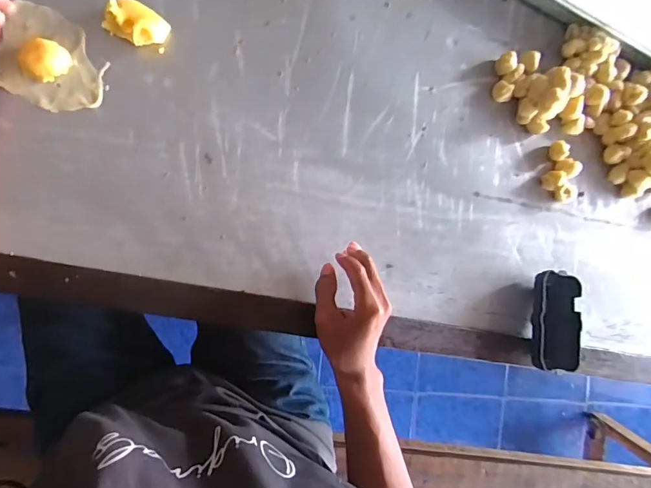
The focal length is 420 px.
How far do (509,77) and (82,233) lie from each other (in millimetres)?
493

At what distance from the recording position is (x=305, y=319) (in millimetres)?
437

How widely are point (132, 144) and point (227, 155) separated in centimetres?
9.4

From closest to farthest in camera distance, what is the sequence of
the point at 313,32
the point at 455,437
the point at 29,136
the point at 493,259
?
the point at 29,136, the point at 313,32, the point at 493,259, the point at 455,437

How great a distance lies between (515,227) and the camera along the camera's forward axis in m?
0.53

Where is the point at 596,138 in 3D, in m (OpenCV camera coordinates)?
(0.325, -0.127, 0.570)

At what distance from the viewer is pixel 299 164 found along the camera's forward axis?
451 millimetres

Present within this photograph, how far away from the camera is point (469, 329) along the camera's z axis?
0.50 meters

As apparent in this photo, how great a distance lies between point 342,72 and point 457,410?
1171 mm

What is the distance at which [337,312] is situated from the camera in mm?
399

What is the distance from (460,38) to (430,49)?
41mm

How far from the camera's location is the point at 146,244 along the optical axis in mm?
395

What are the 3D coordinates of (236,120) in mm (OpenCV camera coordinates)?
(-95, -128, 433)

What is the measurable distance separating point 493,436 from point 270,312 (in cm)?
122.9

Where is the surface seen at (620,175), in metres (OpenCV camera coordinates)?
(0.350, -0.082, 0.566)

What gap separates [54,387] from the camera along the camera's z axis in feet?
1.58

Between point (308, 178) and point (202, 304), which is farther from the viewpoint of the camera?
point (308, 178)

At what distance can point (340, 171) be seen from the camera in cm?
46.6

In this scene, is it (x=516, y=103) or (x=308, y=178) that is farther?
(x=516, y=103)

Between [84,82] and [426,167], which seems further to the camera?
[426,167]

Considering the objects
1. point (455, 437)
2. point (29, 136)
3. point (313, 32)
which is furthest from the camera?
point (455, 437)

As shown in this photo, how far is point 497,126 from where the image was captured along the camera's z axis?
525 millimetres

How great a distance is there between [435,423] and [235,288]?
3.545 ft
